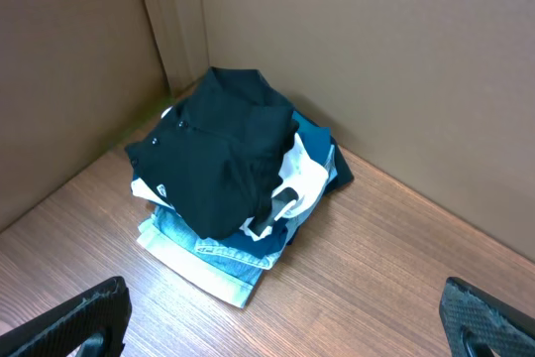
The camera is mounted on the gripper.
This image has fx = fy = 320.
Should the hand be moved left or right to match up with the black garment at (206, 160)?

Left, no doubt.

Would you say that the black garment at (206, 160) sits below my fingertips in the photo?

No.

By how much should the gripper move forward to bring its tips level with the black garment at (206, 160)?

28.6 cm.

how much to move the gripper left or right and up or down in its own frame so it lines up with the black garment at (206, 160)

It's 9.8 cm to the left and 7.7 cm down in the gripper's frame.

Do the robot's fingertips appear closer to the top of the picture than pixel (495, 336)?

Yes.

